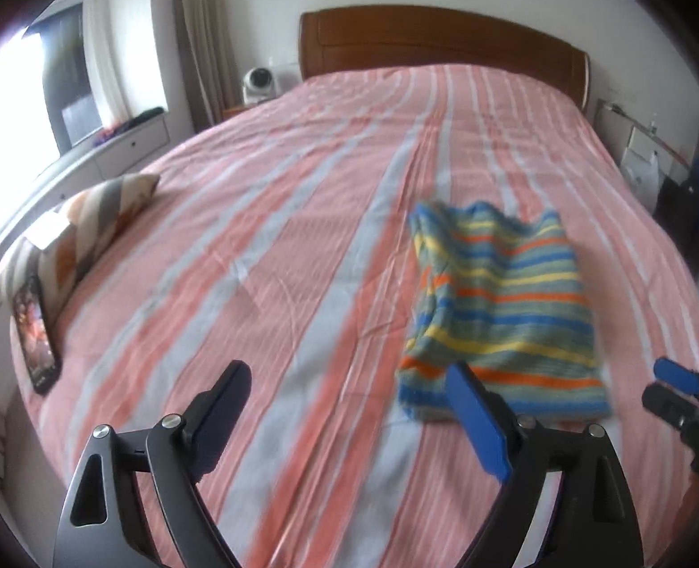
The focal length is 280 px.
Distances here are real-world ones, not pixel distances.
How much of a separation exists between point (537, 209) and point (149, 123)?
84.94 inches

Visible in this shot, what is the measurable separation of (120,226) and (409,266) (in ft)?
1.522

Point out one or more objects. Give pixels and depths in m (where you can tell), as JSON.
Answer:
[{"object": "dark phone", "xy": [35, 332]}, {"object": "window ledge", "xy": [126, 136]}, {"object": "pink striped bed", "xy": [260, 261], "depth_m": 0.285}, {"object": "striped pillow", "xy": [90, 221]}, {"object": "wooden headboard", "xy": [439, 42]}]

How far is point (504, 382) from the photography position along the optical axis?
17.0 centimetres

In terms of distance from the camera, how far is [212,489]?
0.134 meters

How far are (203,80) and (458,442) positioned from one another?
2354 mm

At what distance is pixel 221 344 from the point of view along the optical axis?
0.712ft

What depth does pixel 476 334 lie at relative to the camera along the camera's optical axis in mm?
206

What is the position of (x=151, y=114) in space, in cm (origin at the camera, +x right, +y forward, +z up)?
(-142.4, 132.4, 123.5)

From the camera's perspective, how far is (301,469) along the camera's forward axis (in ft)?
0.490

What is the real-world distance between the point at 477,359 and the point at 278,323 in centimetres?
16.6

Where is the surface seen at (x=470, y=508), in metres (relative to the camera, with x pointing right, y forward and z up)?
(0.080, 0.122, -0.145)

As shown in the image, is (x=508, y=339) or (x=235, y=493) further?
(x=508, y=339)

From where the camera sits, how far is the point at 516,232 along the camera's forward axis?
312 millimetres

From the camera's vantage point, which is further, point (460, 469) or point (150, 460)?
point (460, 469)

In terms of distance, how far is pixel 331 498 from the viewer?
13.6 cm

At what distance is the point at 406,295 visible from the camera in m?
0.247

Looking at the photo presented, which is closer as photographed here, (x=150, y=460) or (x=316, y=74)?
(x=150, y=460)
